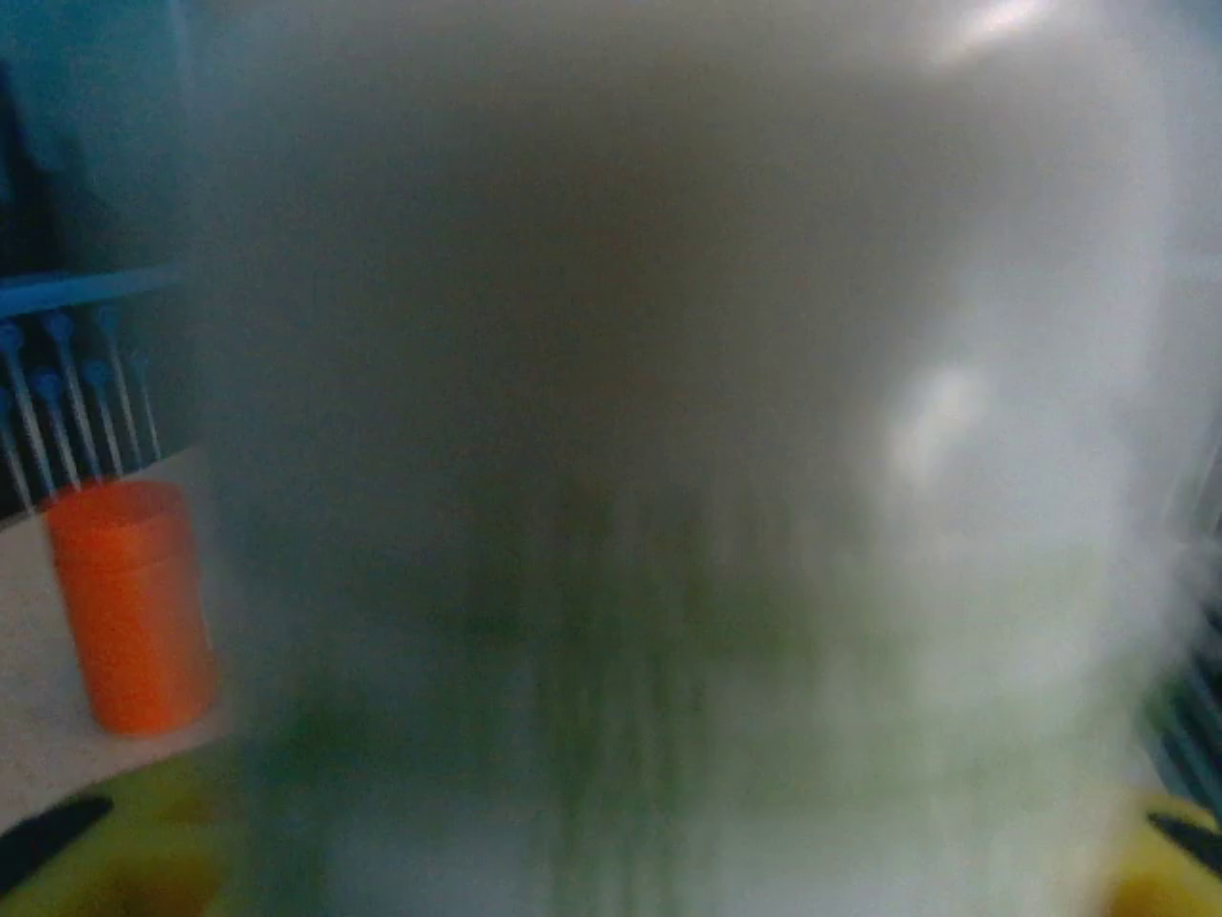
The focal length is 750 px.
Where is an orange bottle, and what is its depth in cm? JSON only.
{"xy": [130, 600], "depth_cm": 31.4}
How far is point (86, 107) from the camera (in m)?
0.52
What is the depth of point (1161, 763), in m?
0.38
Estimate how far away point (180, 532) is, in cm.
32.9
